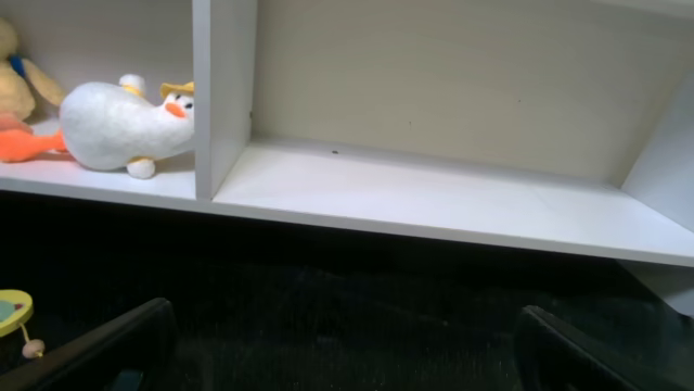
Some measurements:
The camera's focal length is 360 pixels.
> Are the gripper fingertips closer than 50 cm to the small yellow rattle drum at [15, 299]?
yes
> Is the gripper going to be short of the white plush duck at [124, 131] even after moving 13 cm in the direction it points?
yes
> Relative to the hand, does the white plush duck at [124, 131] fall on the left or right?
left
